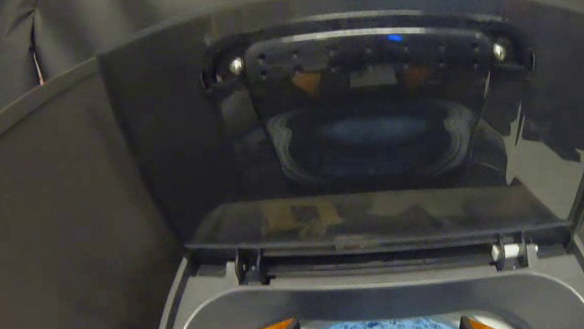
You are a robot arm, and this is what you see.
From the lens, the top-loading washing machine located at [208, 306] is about 10 in away.
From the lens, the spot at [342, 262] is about 10 in away.
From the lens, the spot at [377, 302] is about 9 in away.
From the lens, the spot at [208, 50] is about 8 in away.
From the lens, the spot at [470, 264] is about 9 in away.
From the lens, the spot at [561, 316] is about 6 in away.
